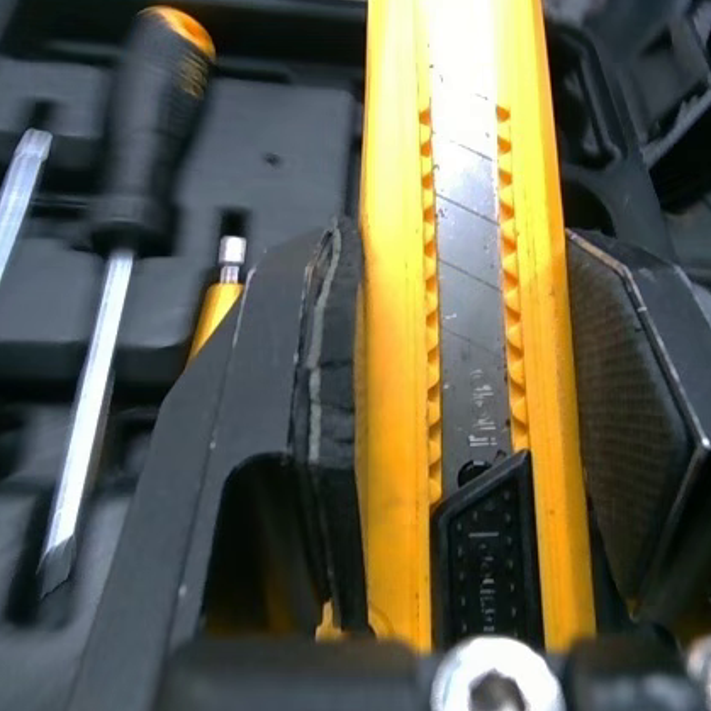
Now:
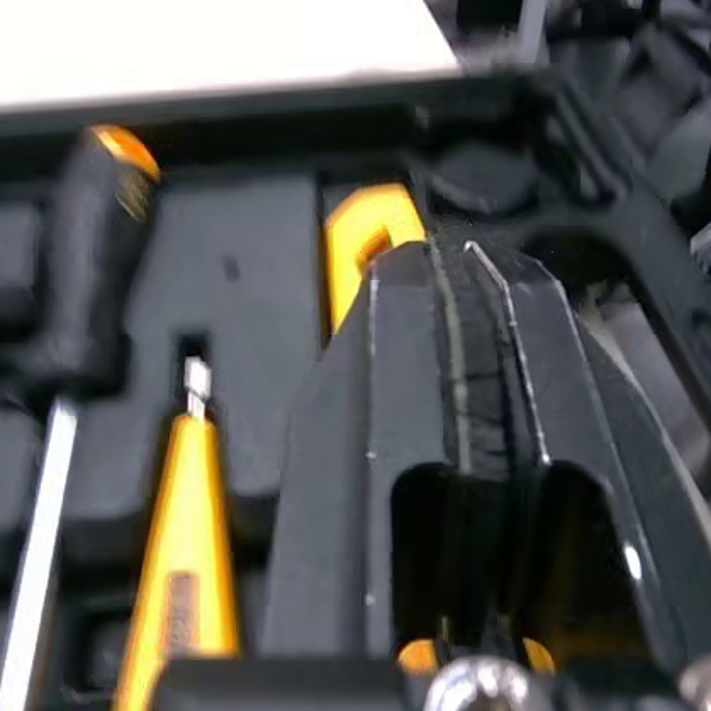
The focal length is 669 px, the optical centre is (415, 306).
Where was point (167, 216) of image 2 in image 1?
[220, 99]
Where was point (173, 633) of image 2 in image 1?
hidden
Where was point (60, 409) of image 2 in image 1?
[117, 255]
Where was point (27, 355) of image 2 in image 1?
[91, 202]
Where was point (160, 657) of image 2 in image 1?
hidden
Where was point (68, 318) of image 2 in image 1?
[128, 177]
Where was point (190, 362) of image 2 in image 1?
[227, 240]
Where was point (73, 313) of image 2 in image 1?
[133, 174]
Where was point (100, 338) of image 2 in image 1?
[156, 199]
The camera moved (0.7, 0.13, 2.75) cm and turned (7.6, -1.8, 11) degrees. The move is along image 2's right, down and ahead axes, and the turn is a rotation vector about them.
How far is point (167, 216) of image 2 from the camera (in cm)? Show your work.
Match in image 1: (220, 99)
Lens distortion: small
With the camera's turn undone = (220, 99) rotated by (-7.6, 1.8, -11) degrees = (221, 231)
Disparity in x = 221 - 167 = 54 px
Pixels from centre = 221 - 415 = -194 px
Depth = (focal length * move right - pixels from centre * move ahead) / disparity = (669 * 0.7 - (-194) * 2.75) / 54 = (468.3 - (-533.5)) / 54 = 1001.8 / 54 = 18.6 cm
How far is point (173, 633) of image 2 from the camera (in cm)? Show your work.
Match in image 1: hidden, so can't triangulate
Estimated depth ≈ 10.2 cm
